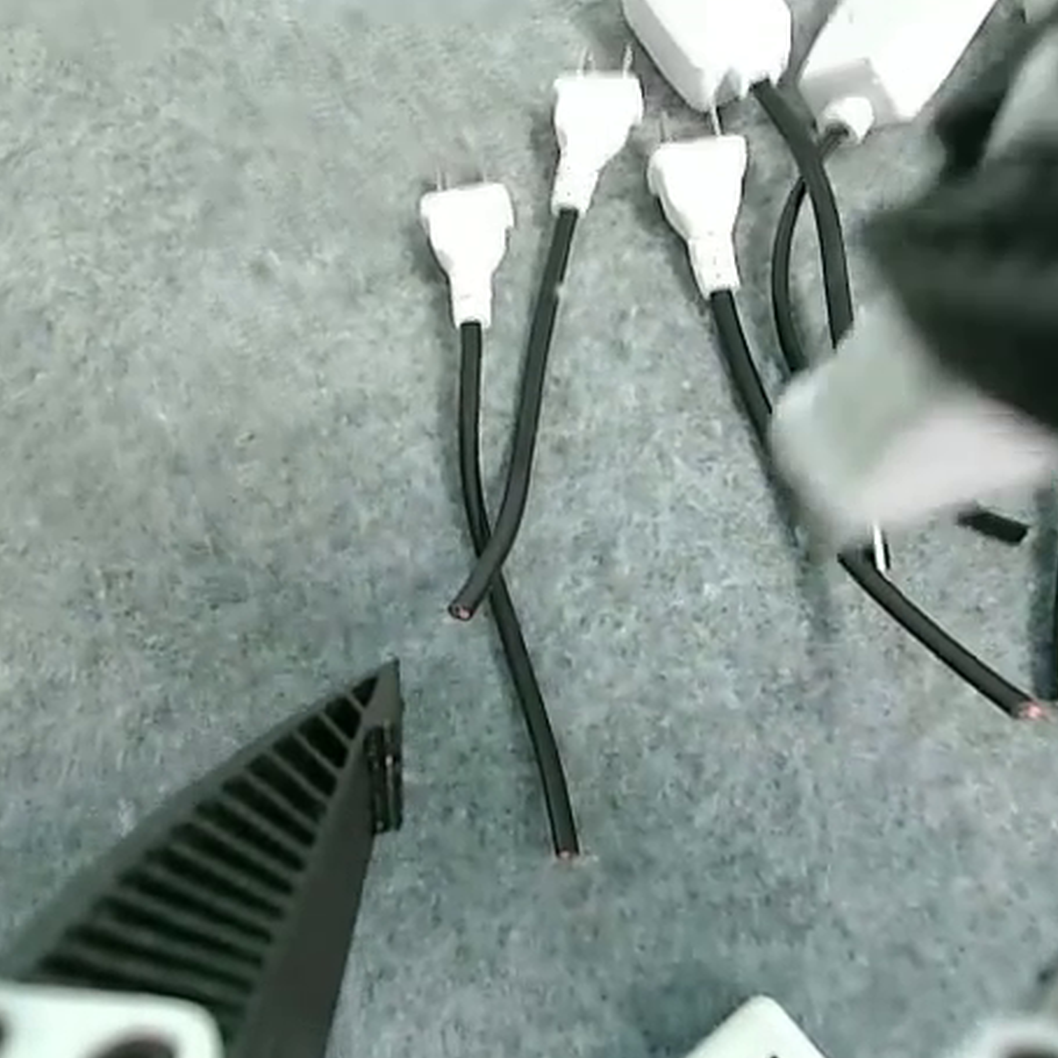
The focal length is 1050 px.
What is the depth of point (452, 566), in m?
0.252
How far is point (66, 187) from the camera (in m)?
0.326
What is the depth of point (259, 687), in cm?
25.2
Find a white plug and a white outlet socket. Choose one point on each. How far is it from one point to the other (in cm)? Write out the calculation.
White plug: at (717, 43), depth: about 26.6 cm
White outlet socket: at (759, 1056), depth: about 18.4 cm
Gap across the image: about 21.6 cm
Depth gap = 26.6 - 18.4 = 8.2 cm
Straight-line distance = sqrt(gap across the image^2 + depth gap^2) = sqrt(21.6^2 + 8.2^2) = 23.1 cm
